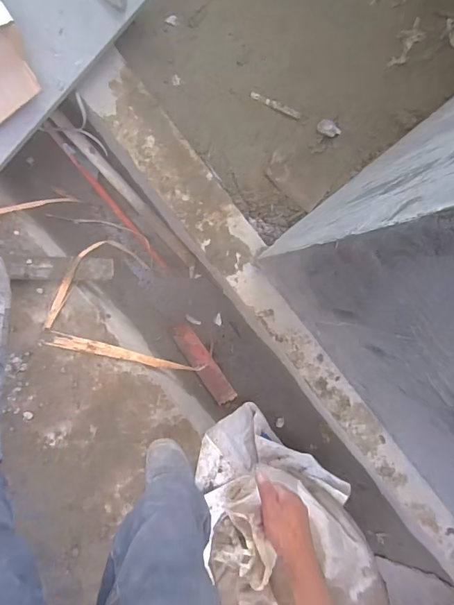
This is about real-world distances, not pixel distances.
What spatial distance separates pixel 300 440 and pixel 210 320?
0.479m

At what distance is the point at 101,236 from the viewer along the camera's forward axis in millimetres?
1211

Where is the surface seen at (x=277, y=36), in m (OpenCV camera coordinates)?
(0.132, -0.699, 1.072)

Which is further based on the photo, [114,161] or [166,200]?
[114,161]

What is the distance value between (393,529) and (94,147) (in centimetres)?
151.9

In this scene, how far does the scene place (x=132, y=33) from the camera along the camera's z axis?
1009mm

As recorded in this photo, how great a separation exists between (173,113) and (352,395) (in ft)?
2.820

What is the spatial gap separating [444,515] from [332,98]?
3.980ft

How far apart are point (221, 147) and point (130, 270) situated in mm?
443

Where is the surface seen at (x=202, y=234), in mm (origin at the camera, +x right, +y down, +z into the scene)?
(-61, -169, 1010)

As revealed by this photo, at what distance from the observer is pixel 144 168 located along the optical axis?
993 mm

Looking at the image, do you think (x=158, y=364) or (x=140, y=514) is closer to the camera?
(x=140, y=514)

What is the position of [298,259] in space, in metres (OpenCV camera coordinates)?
(0.137, -0.082, 0.776)

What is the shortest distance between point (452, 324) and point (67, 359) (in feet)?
2.840

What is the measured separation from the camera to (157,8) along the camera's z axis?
3.346 feet

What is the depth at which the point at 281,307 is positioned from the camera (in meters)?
1.052

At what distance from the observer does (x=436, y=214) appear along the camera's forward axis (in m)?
0.342

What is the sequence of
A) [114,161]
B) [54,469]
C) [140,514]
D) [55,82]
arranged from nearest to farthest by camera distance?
[140,514] → [55,82] → [54,469] → [114,161]

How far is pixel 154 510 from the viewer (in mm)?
586

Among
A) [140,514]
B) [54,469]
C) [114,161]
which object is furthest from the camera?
[114,161]

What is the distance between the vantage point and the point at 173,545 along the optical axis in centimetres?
54.1

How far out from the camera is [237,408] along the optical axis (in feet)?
4.070
